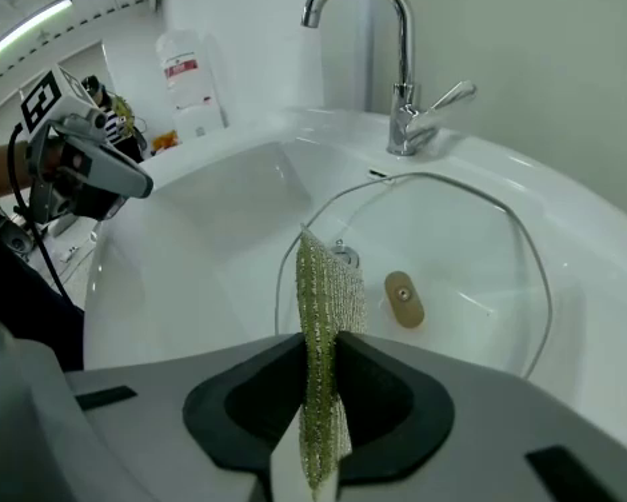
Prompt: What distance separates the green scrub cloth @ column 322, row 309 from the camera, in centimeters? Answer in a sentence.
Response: The z-distance from the camera to the green scrub cloth @ column 322, row 309 is 10.6 centimeters.

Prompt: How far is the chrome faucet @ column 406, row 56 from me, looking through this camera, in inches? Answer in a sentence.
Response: From the lens, the chrome faucet @ column 406, row 56 is about 7.3 inches away.

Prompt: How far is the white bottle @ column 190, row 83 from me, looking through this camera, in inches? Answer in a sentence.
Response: The estimated depth of the white bottle @ column 190, row 83 from the camera is 34.1 inches.

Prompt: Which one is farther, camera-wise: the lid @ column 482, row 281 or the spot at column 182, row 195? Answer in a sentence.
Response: Looking at the lid @ column 482, row 281 and the spot at column 182, row 195, the one further back is the spot at column 182, row 195.

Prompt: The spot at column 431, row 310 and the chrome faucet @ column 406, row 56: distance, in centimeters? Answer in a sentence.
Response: Taking depth into account, the spot at column 431, row 310 and the chrome faucet @ column 406, row 56 are 35.0 centimeters apart.

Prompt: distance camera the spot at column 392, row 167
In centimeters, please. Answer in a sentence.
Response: The camera sees the spot at column 392, row 167 at a depth of 27.3 centimeters.

